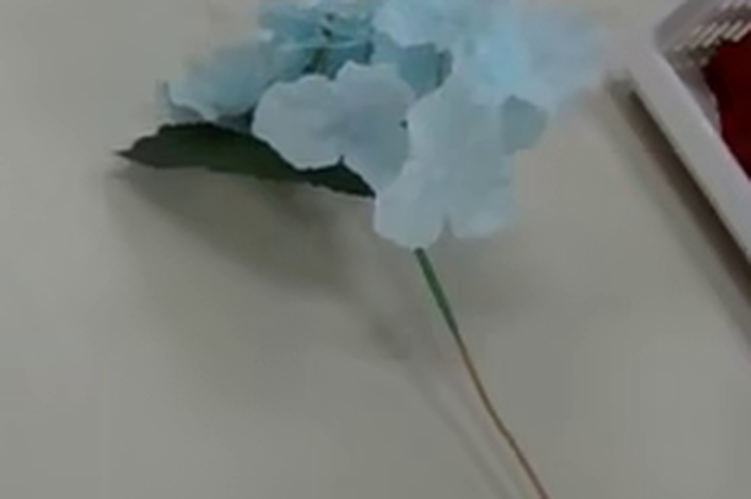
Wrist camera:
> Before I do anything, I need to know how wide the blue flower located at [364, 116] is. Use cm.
Close to 3.7 cm.
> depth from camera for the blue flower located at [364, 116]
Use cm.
Roughly 44.2 cm.
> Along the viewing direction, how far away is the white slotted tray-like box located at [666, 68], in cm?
75.0 cm or so.
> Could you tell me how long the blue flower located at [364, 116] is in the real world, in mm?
About 54 mm, I think.
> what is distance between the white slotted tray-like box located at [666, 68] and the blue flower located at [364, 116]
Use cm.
Approximately 38.3 cm.
